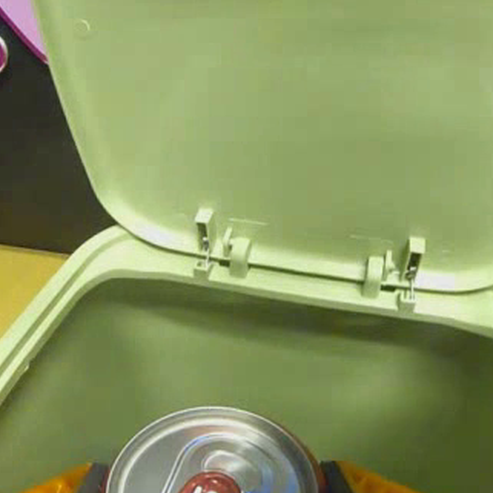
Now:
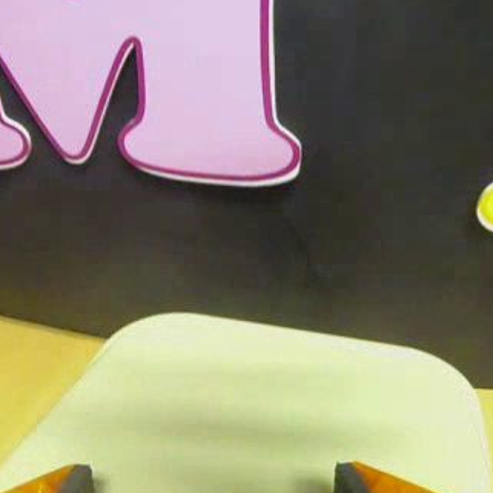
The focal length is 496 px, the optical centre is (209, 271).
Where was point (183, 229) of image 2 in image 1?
hidden
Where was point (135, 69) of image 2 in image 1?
out of view
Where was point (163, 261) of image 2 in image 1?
hidden
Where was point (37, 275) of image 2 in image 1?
[37, 199]
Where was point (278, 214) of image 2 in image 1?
hidden
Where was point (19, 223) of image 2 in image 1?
[9, 144]
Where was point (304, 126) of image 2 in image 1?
hidden
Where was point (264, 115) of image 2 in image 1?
out of view
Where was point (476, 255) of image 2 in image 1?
out of view
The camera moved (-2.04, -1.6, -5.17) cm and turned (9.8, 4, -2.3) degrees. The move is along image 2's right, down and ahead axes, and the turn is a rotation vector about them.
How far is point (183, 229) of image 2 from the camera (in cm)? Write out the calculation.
In image 1: hidden, so can't triangulate
Depth ≈ 45.8 cm
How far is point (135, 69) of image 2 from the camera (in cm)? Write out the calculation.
In image 1: out of view, so can't triangulate
Depth ≈ 34.9 cm
